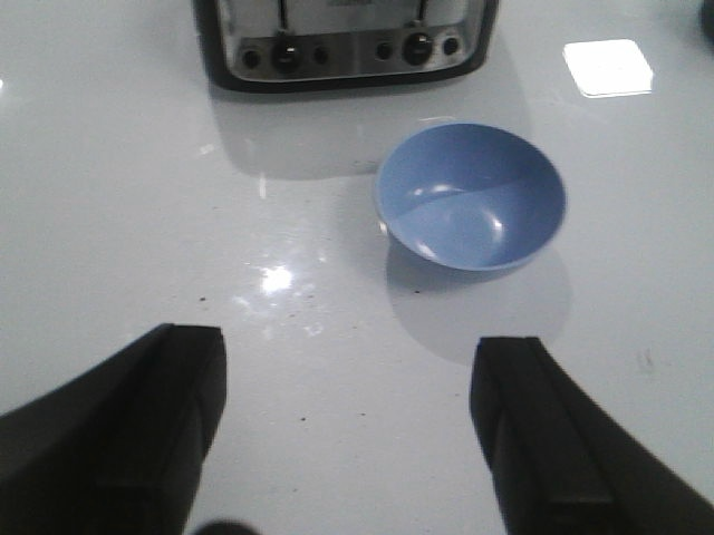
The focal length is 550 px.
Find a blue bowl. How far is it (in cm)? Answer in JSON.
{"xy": [472, 197], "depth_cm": 43.9}
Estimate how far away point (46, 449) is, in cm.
6.9
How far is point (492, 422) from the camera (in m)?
0.096
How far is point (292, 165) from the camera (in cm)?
47.0
